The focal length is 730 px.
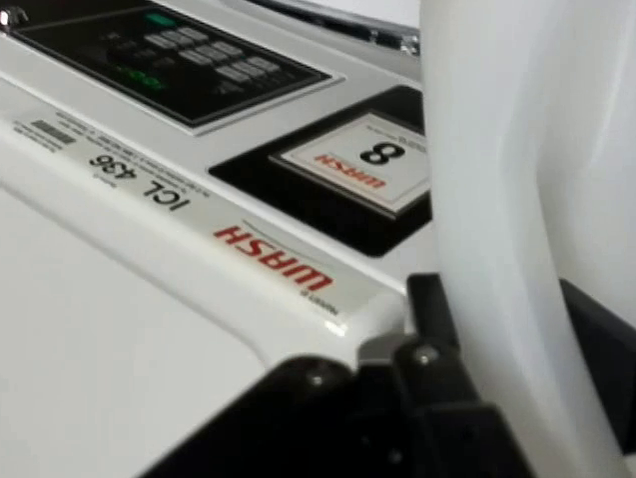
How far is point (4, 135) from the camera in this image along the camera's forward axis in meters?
0.394

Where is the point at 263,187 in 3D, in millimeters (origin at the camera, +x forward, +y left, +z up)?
(372, 27, 26)

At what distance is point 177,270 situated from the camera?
34.1cm

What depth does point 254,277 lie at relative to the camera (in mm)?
317

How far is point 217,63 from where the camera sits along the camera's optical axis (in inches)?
19.62

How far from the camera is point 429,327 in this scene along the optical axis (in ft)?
0.465

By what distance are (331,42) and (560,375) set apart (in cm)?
47.7

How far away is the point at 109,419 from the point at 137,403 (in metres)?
0.029

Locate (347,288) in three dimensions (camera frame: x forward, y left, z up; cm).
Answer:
(31.2, -1.3, -2.1)

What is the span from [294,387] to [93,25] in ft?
1.536

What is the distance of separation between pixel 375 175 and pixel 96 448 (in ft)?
0.708

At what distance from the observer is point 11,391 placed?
0.452m

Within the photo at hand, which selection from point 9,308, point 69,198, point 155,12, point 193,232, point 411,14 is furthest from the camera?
point 411,14

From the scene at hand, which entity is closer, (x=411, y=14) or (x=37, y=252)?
(x=37, y=252)

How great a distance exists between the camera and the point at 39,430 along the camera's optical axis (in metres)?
0.444

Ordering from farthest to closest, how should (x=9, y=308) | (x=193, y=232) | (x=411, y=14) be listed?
(x=411, y=14) → (x=9, y=308) → (x=193, y=232)

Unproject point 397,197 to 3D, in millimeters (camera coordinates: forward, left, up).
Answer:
(381, -42, 22)

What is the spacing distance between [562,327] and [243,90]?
1.167 feet

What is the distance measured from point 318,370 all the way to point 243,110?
1.119 ft

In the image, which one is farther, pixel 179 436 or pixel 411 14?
pixel 411 14

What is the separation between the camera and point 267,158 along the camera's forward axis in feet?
1.307

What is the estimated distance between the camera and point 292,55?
0.534 meters
